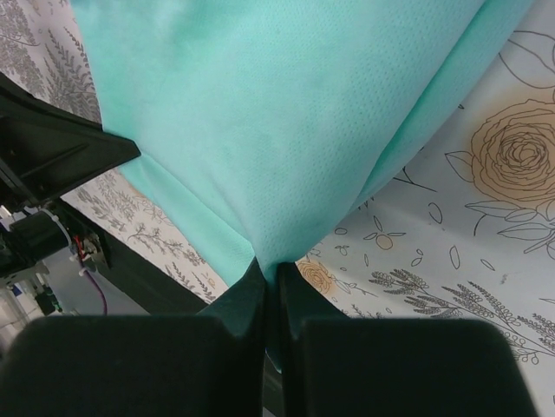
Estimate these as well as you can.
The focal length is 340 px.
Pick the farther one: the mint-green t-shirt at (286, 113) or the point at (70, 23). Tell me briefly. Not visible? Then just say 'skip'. Farther: the point at (70, 23)
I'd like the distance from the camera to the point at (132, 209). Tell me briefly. I'd say 348mm.
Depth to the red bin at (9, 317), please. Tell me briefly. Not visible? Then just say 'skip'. skip
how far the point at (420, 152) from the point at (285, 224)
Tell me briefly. Approximately 69mm.
